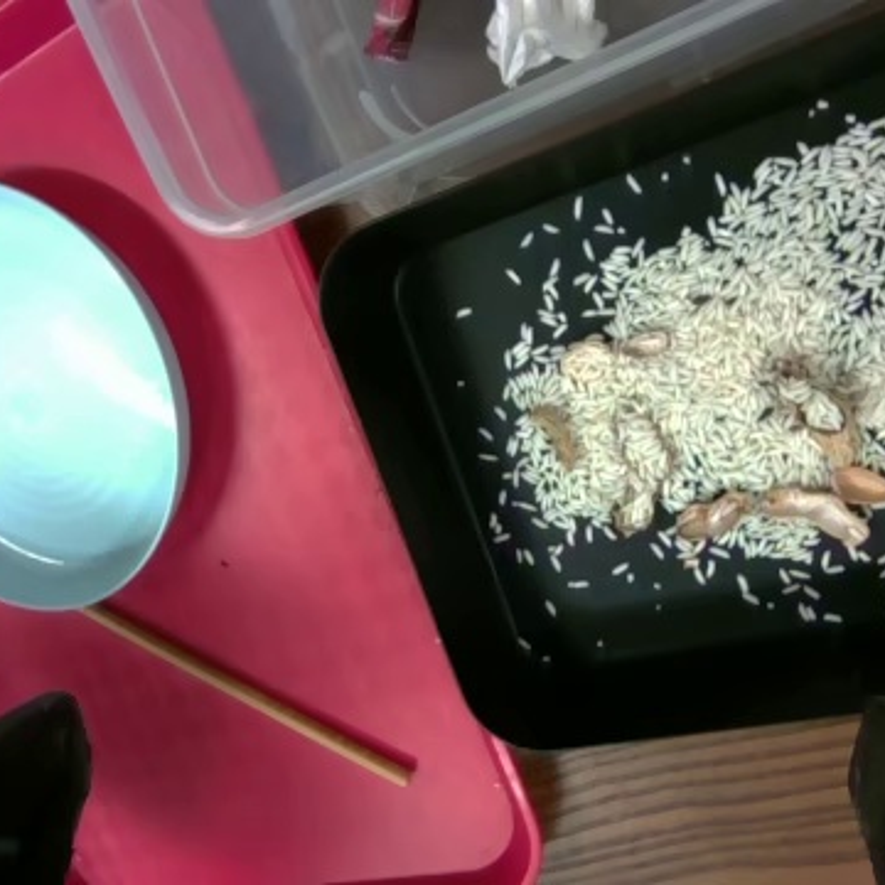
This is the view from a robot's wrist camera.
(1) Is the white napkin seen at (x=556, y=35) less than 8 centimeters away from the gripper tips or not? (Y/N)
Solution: N
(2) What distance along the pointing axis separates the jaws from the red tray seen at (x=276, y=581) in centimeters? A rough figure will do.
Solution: Approx. 21 centimeters.
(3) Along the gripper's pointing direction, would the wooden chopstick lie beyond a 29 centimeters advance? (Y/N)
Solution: N
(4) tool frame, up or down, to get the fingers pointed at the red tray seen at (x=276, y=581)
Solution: Shift down.
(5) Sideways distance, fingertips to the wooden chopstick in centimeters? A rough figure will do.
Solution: Best guess: 10 centimeters left.
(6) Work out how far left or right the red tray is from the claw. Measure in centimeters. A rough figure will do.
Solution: About 8 centimeters left.
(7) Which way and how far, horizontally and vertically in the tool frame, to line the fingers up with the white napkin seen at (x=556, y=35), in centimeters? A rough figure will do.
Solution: Go 2 centimeters right and 8 centimeters up.
